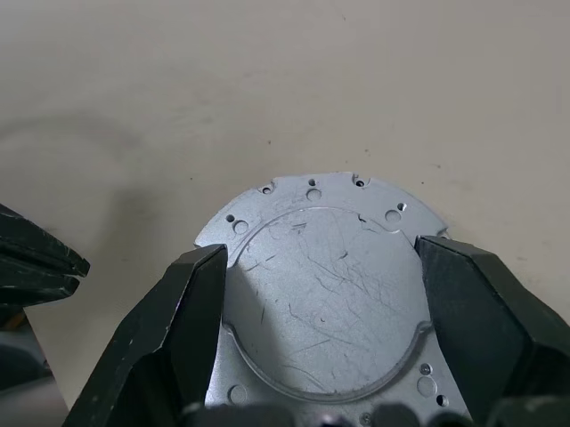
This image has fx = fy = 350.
Estimate the distance from the camera to pixel (341,191). No need to be exact. Reply in plain English.
=> I'd say 11 cm.
Looking at this photo, would you say pixel (171,166) is nearer to the camera than the lid at pixel (321,285)?
=> No.
Which one is closer to the lens, pixel (234,318) or pixel (534,239), in this image? Reply in plain English.
=> Pixel (234,318) is closer.
Find the depth of pixel (215,287). No need to be exact. Reply in plain English.
=> The depth is 9 cm.
What's the z-distance of pixel (371,151) from the camera? No need to be exact. Reply in plain English.
=> Roughly 15 cm.
Say the depth of pixel (452,181). No need to be exact. Reply in plain English.
=> Somewhere near 14 cm.
